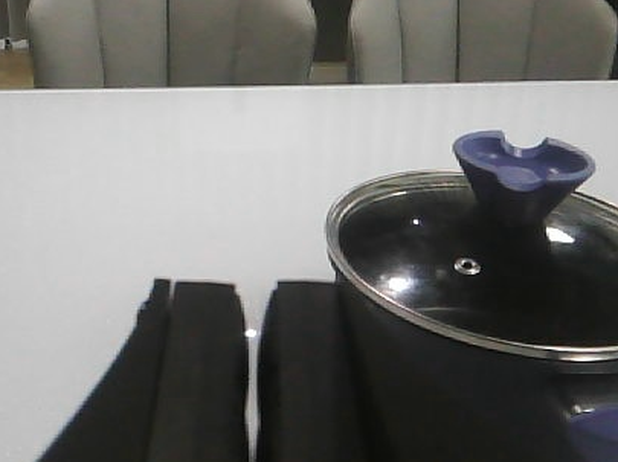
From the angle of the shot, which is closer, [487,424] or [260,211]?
[487,424]

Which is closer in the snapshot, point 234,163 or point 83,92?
point 234,163

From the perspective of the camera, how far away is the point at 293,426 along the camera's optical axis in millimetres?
87

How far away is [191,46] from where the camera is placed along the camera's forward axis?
122.5cm

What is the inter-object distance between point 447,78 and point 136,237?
91.4 centimetres

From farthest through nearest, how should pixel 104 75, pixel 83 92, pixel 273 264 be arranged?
pixel 104 75 > pixel 83 92 > pixel 273 264

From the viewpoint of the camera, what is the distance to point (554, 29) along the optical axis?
1271 millimetres

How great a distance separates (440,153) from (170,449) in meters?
0.652

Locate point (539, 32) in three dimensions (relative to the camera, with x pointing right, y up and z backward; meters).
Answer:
(0.391, 0.338, -1.284)

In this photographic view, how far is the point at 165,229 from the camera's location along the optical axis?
0.540 meters

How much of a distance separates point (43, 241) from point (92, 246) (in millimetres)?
34

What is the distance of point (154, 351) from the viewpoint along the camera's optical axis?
9.3 cm

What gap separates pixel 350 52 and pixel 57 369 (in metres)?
0.887

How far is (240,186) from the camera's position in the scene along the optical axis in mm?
614

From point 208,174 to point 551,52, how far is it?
856 mm

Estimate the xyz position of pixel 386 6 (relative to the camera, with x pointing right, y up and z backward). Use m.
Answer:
(0.128, 0.368, -1.212)

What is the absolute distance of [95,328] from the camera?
1.412 ft

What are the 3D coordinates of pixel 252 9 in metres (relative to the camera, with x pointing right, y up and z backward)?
(-0.091, 0.360, -1.190)

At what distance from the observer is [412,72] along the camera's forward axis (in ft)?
4.222

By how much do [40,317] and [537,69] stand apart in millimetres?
1075

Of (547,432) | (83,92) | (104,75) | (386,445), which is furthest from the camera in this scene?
(104,75)

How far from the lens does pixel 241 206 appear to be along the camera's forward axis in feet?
1.914
